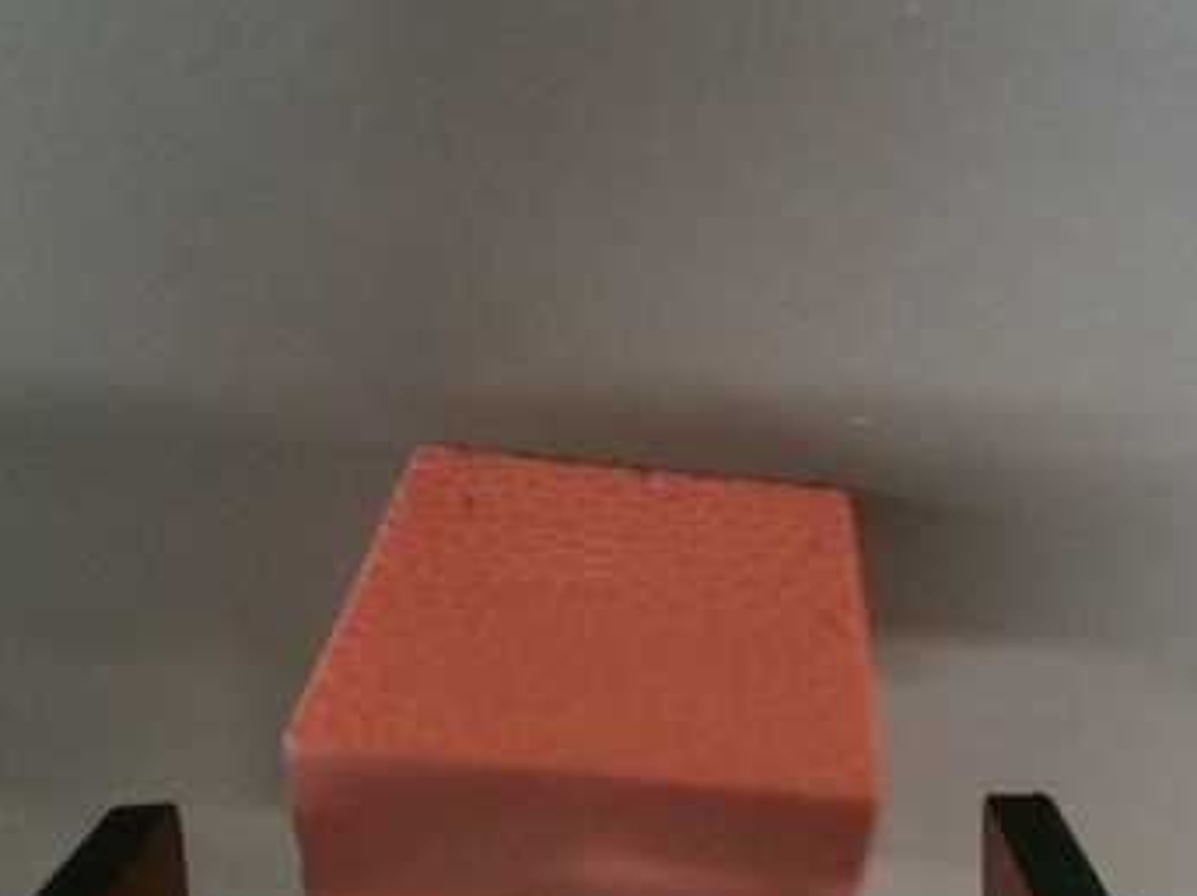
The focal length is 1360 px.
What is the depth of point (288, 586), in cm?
20.2
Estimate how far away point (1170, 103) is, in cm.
16.2
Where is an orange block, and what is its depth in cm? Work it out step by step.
Pixel: (586, 740)
Edges: (293, 785), (864, 846)
Apparent size = √((864 - 293)² + (846 - 785)²) = 574 px
Actual size ≈ 5.9 cm
Distance from the camera = focal length · actual size / apparent size = 1360 · 5.9 / 574 = 14.0 cm
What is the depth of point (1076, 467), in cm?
18.4
